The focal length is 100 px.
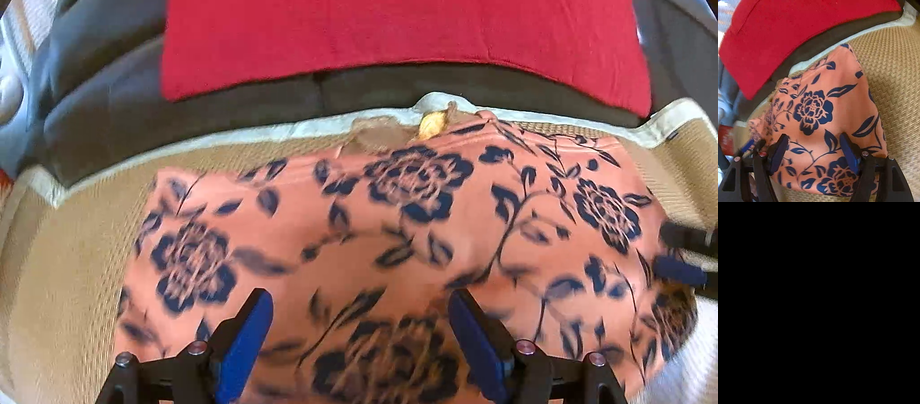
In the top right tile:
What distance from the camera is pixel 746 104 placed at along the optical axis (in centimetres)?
56.8

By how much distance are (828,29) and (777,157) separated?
37.6 cm

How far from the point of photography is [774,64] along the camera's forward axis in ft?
1.23

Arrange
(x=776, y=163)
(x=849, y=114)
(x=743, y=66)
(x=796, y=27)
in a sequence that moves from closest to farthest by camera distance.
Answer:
(x=776, y=163) < (x=849, y=114) < (x=796, y=27) < (x=743, y=66)

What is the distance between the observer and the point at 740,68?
37.5cm

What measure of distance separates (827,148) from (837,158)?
0.02m

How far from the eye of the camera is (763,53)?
0.33 m

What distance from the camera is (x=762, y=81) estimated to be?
1.445ft

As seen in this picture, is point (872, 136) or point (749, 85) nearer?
point (872, 136)

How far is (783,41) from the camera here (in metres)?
0.30

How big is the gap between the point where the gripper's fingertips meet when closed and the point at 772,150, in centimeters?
6.2

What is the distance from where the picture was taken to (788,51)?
33.1cm

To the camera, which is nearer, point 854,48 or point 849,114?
point 849,114

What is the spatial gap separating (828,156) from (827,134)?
0.03m

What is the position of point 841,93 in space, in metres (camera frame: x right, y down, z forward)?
(0.033, -0.012, 0.136)

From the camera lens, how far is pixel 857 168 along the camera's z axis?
0.203 ft

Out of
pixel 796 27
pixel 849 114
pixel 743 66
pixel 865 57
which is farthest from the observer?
pixel 743 66

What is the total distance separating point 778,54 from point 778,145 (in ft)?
1.22

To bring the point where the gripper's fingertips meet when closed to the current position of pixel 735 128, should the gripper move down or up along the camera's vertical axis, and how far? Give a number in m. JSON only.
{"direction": "down", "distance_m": 0.222}

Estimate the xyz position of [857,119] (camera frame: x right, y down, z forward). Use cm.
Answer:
(4.9, 2.3, 11.3)

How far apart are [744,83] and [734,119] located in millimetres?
603

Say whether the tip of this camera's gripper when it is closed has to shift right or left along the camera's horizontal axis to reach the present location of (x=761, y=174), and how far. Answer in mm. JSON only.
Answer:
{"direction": "left", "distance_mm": 31}

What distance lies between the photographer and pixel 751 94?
50.2cm

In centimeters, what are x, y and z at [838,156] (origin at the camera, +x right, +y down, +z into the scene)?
(2.6, 7.2, 10.9)

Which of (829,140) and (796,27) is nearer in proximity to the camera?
(829,140)

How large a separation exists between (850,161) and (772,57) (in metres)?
0.43

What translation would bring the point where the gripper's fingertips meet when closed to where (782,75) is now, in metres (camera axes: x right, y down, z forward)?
(-0.158, -0.164, 0.289)
